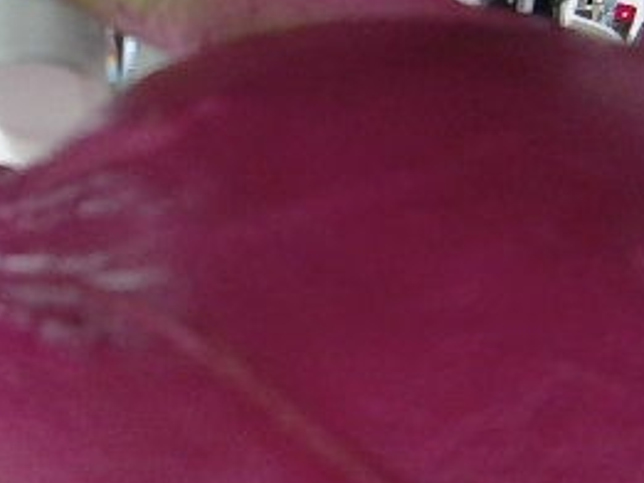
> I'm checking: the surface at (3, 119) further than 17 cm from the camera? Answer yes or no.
No.
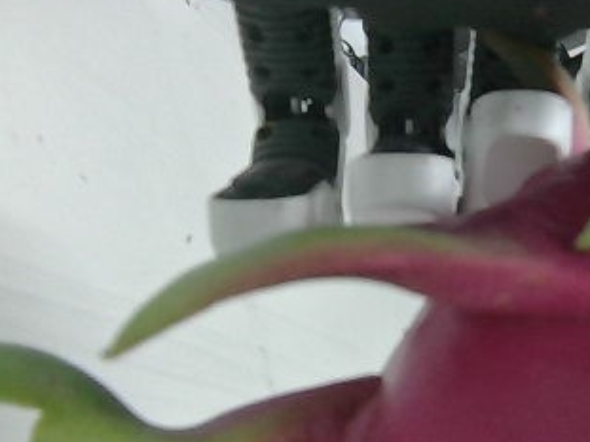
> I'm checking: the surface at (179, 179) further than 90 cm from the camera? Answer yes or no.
No.
